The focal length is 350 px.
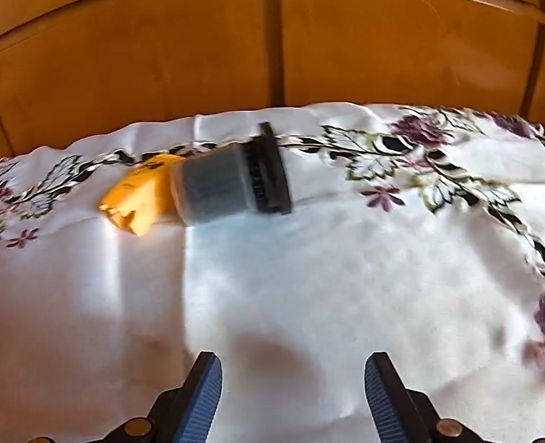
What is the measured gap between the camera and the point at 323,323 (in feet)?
0.51

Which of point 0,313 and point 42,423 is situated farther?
point 0,313

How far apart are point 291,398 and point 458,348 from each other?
0.08m

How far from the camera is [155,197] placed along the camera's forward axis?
209 millimetres

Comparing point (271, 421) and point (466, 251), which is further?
point (466, 251)

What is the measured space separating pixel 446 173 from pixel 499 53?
289mm

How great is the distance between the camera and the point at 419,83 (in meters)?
0.40

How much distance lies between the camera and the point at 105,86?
371 millimetres

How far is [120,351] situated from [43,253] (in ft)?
0.35

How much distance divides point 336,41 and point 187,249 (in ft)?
1.02

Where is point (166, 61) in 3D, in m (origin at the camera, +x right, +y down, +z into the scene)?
(-0.124, -0.189, 0.366)

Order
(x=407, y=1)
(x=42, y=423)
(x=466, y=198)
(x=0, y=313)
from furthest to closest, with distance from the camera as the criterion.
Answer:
(x=407, y=1) → (x=466, y=198) → (x=0, y=313) → (x=42, y=423)

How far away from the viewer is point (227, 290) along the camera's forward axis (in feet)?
0.56

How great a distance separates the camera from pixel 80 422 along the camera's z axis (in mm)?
113

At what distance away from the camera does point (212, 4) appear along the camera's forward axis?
1.087 feet

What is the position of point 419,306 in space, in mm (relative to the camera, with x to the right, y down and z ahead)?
(74, 41, 160)

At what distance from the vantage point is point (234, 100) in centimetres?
40.9

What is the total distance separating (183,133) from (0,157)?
327 millimetres

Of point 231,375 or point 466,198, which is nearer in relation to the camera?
point 231,375

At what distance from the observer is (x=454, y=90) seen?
40.7 centimetres

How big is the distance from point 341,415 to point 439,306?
3.04 inches

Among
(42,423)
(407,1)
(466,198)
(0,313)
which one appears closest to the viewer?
(42,423)

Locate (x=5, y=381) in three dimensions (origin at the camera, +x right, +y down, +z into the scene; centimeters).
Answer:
(-13.8, 7.4, 12.4)
